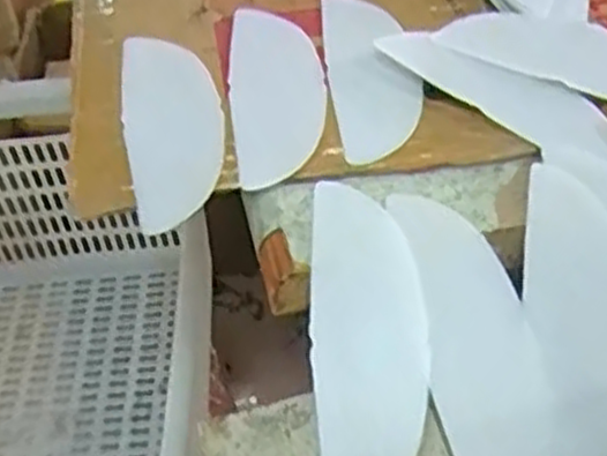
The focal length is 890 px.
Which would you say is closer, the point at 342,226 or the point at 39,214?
the point at 342,226

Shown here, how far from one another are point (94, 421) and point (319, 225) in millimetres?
507

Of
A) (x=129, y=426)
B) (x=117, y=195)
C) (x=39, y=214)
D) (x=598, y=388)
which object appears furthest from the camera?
(x=39, y=214)

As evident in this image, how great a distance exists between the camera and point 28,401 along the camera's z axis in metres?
0.966

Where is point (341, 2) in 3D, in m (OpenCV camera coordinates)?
(0.029, -0.174, 0.689)

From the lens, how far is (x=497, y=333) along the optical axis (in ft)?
1.681

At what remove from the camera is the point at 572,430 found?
1.609 ft

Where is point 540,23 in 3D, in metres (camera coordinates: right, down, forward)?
(0.177, -0.152, 0.658)

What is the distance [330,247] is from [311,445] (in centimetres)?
11.6

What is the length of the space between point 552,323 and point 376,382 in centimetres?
11.1

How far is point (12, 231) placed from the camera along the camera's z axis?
1.079m

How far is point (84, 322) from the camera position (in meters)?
1.035

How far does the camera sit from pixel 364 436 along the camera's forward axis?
1.612 feet

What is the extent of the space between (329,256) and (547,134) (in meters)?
0.172

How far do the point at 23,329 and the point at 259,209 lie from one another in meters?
0.562

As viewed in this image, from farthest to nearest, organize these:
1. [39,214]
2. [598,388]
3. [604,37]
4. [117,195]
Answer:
[39,214] → [604,37] → [117,195] → [598,388]

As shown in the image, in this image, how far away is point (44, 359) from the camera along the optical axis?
1.002 meters

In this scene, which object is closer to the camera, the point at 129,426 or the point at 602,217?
the point at 602,217

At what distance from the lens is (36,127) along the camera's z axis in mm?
1074

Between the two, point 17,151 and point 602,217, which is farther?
point 17,151

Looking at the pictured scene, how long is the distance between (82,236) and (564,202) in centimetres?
67.8

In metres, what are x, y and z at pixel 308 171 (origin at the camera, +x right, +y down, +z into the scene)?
(0.003, -0.036, 0.571)

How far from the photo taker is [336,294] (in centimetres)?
52.1
